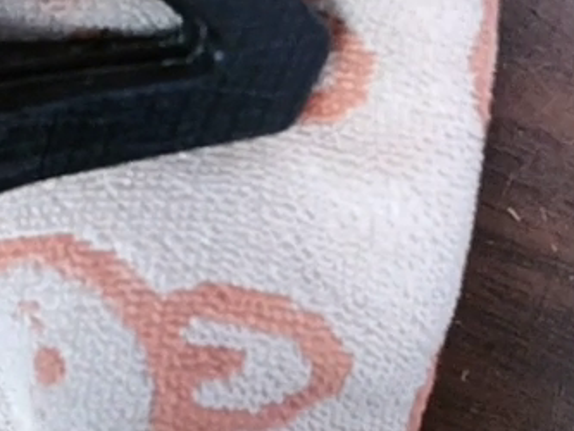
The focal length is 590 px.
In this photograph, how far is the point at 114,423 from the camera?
77mm

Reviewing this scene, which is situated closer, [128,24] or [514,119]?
[128,24]

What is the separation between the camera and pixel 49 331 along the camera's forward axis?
3.01 inches

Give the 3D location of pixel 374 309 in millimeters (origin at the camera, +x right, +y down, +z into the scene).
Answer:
(11, 12, 75)

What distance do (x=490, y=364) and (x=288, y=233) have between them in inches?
2.03

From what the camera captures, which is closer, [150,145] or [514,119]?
[150,145]

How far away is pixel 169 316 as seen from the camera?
0.244 feet

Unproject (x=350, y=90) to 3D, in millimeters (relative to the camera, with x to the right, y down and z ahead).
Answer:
(8, -16, 72)

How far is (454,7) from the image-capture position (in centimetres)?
6.9

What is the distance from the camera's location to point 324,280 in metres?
0.074

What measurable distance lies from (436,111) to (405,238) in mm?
17

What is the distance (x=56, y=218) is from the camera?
0.244ft

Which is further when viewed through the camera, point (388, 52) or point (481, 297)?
point (481, 297)

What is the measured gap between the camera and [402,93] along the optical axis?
0.072 m

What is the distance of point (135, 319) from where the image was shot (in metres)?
0.075

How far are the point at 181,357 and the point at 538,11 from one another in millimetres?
84

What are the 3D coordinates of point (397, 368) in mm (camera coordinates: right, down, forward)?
(15, 21, 77)

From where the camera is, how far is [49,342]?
77 millimetres
